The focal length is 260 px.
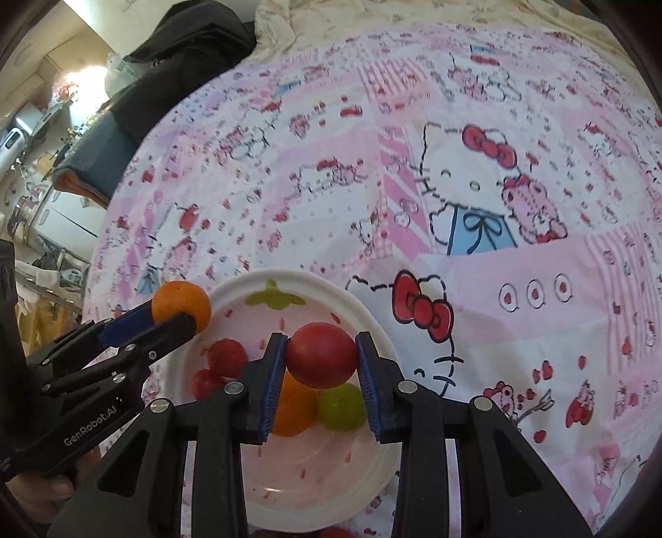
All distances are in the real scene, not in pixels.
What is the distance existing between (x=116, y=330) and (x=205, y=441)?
13.9 cm

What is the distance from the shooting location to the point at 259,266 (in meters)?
0.21

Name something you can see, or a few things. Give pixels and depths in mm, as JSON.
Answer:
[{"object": "mandarin", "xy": [179, 304], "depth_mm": 146}, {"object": "red tomato", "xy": [322, 353], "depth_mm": 103}, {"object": "plate", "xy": [324, 493], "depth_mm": 125}]

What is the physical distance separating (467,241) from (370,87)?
242mm

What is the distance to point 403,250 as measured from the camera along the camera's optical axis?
157 mm

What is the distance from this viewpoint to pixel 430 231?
0.16 meters

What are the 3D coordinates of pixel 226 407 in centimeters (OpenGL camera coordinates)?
(-2.8, -3.9, -6.4)

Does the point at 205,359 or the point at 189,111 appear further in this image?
the point at 189,111

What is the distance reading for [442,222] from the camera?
6.29 inches

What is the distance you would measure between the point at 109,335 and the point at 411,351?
0.659ft

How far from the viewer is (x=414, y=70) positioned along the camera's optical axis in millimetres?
234

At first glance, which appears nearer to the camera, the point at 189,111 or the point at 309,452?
the point at 309,452

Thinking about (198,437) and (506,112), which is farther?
(506,112)

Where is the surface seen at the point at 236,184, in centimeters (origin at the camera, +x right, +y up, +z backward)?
(-9.6, 10.3, -26.6)

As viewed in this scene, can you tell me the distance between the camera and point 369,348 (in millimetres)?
101

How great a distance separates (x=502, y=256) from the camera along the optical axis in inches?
5.24

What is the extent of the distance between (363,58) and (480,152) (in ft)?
0.95

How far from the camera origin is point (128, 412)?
2.95 inches
